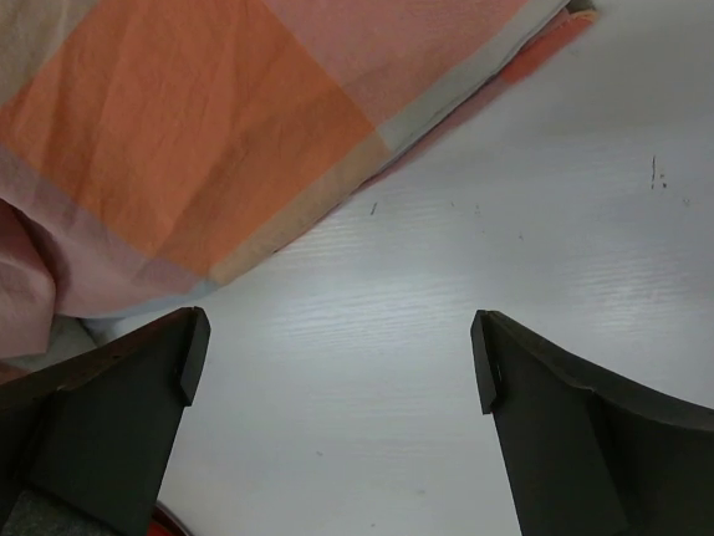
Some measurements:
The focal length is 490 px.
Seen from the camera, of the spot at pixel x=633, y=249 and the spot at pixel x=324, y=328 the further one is the spot at pixel x=324, y=328.
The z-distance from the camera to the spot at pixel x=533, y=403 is 0.107 m.
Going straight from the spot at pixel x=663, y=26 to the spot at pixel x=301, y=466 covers 0.287 m.
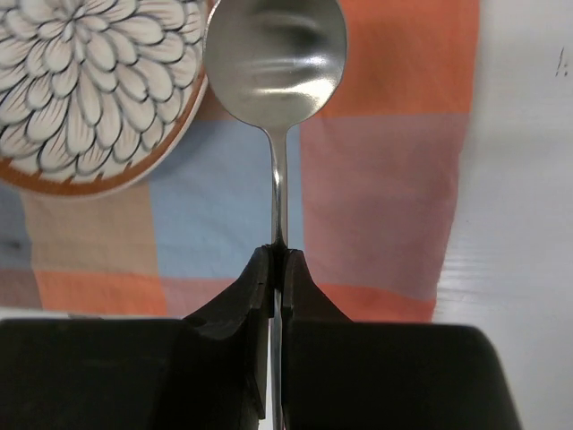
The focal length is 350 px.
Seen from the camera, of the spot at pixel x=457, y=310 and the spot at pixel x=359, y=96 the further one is the spot at pixel x=457, y=310.
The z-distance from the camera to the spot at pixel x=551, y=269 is 0.210 m.
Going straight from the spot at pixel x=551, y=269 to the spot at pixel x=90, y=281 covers 0.308 m.
